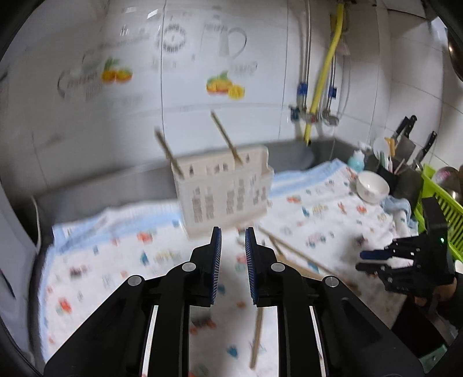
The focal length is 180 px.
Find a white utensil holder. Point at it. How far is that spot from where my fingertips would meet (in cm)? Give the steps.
Where the fingertips would meet: at (232, 234), depth ≈ 13.1 cm
White utensil holder: at (219, 192), depth ≈ 30.2 cm
Forward = object depth − fingertip depth = 30.2 − 13.1 = 17.1 cm
Right of the fingertips ≈ -2.3 cm
Down from the fingertips ≈ -2.6 cm
Distance = √(forward² + right² + down²) = √(17.1² + (-2.3)² + (-2.6)²) = 17.4 cm
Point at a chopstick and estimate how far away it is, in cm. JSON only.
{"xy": [238, 160], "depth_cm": 35.6}
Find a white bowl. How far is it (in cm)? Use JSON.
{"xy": [373, 185], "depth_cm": 47.5}
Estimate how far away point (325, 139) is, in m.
0.615
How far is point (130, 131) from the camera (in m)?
0.315
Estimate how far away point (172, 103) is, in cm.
33.1
